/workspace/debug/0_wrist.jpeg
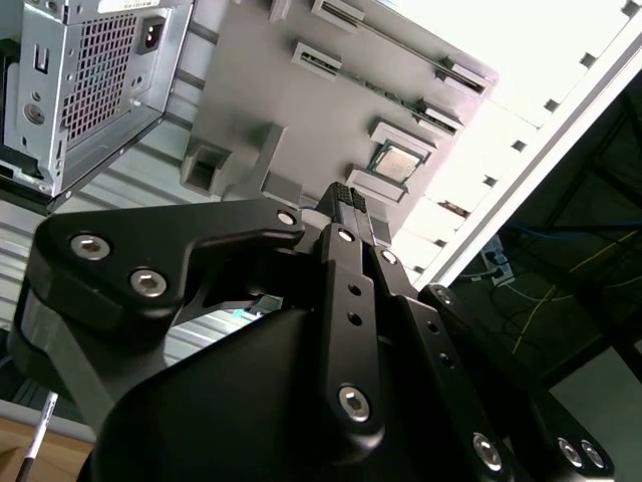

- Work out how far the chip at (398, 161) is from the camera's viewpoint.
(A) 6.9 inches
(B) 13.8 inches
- B
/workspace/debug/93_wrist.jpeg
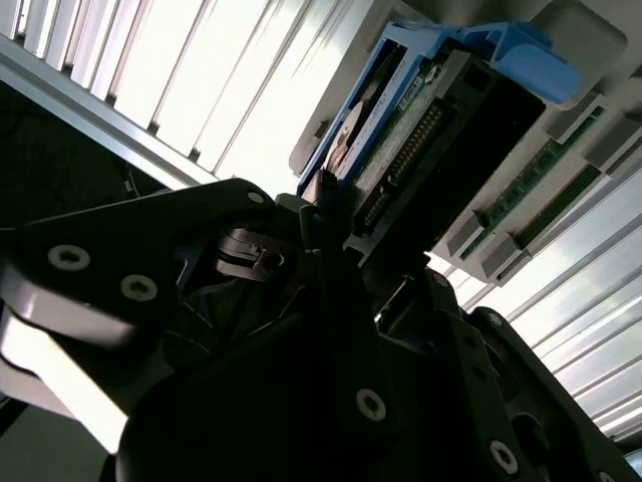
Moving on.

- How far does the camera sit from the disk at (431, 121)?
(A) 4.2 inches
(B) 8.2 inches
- A
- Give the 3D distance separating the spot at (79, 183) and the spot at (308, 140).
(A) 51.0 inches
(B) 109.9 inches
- A
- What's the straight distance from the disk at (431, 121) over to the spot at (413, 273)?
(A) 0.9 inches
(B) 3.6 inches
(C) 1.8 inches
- C
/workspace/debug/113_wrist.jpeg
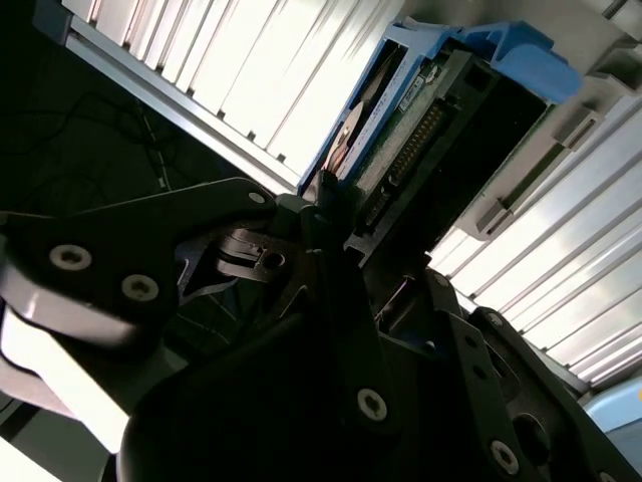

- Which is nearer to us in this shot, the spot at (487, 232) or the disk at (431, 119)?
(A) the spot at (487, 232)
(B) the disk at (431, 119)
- B
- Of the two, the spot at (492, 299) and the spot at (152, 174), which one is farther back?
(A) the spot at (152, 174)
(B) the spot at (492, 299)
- A
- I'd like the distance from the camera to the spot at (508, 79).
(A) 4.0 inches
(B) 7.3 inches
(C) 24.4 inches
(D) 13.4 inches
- A
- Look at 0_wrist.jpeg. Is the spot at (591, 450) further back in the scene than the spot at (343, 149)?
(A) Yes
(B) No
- B
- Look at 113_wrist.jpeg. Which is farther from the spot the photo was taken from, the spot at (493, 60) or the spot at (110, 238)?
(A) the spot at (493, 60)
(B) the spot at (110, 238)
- A
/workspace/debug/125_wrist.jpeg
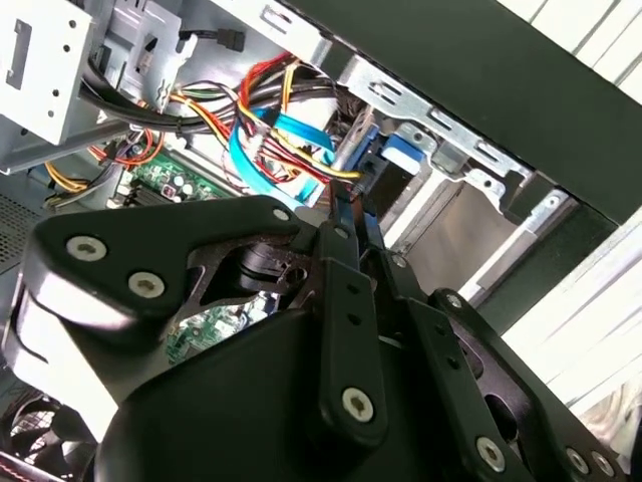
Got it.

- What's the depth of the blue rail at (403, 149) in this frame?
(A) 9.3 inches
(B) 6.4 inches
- B
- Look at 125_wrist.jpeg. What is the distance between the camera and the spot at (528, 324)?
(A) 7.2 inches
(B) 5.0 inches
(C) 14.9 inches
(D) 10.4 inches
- C
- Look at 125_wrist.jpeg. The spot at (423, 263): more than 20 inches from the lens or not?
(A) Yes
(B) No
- B
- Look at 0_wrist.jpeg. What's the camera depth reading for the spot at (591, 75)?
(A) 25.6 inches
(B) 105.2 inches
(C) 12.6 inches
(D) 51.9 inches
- C
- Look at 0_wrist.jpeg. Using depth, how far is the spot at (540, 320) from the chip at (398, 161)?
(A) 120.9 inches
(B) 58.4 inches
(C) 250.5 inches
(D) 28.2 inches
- B
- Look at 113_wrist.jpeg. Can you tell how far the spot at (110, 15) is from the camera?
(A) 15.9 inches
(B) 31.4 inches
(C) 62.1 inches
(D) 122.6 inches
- A
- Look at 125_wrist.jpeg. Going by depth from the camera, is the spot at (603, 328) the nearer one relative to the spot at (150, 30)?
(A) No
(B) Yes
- A
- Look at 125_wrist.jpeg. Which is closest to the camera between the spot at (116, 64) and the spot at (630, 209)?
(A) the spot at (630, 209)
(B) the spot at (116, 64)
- A
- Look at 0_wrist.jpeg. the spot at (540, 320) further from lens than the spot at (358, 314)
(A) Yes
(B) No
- A
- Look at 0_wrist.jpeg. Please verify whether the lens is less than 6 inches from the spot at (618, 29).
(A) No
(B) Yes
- A
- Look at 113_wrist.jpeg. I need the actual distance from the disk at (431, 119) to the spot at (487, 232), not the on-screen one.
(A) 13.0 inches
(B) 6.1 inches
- A
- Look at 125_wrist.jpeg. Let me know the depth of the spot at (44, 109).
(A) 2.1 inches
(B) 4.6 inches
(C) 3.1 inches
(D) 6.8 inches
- D
